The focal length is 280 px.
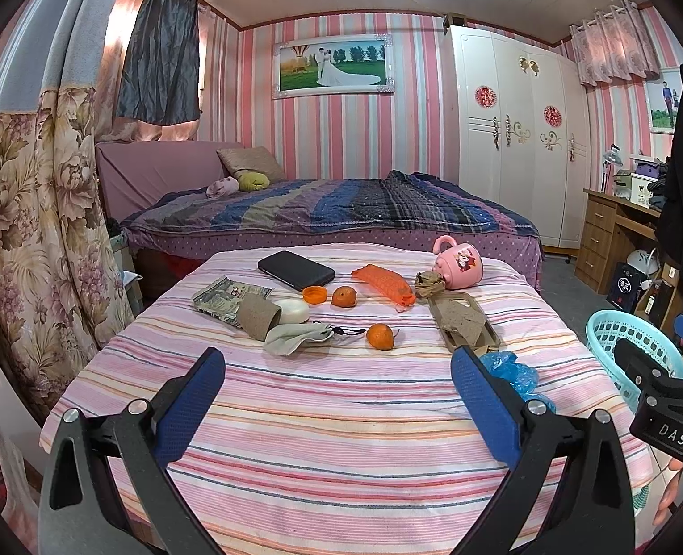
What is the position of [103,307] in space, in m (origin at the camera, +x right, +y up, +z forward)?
(-0.503, -0.067, 0.421)

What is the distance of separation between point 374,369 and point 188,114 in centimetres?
237.0

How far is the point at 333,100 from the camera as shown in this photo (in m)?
2.539

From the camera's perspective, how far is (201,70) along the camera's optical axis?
5.454 ft

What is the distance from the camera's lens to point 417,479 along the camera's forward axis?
169mm

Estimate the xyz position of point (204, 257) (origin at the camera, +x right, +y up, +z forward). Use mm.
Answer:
(-635, 89, 1169)

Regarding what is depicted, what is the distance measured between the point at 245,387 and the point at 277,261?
0.322 metres

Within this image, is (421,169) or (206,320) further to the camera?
(421,169)

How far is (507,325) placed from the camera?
13.75 inches

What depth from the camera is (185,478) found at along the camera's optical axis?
15.6 centimetres

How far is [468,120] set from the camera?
192.3cm

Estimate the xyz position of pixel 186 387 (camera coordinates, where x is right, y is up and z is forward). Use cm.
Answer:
(-5.2, -3.7, 7.7)

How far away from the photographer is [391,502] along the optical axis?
0.152 m

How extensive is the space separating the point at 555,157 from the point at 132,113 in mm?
3473

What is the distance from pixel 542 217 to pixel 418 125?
1587mm

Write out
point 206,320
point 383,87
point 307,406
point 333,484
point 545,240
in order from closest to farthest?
point 333,484 < point 307,406 < point 206,320 < point 545,240 < point 383,87

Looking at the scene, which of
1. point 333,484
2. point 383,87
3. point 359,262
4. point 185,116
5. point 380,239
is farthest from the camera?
point 383,87

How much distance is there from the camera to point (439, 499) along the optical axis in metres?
0.148

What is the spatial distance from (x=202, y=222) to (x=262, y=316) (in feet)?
3.339

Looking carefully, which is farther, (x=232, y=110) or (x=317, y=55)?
(x=232, y=110)

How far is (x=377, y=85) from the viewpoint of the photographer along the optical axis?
2.398 metres

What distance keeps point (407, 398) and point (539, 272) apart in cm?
103.5

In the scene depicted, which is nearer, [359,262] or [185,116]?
[359,262]
